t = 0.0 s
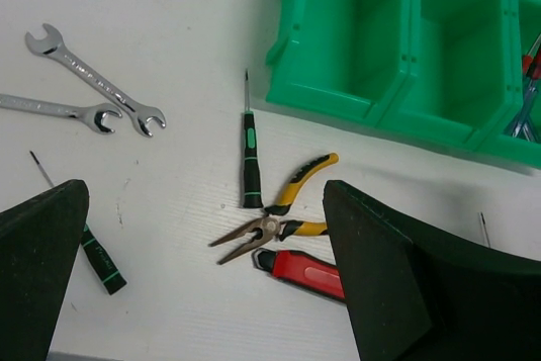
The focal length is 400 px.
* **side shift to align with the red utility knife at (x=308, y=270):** 9 centimeters to the right
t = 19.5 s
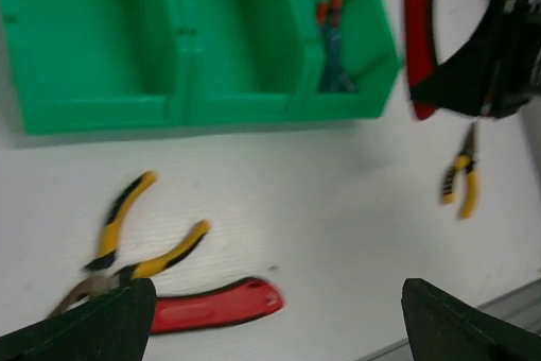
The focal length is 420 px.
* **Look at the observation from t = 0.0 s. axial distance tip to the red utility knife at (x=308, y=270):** 6 centimeters
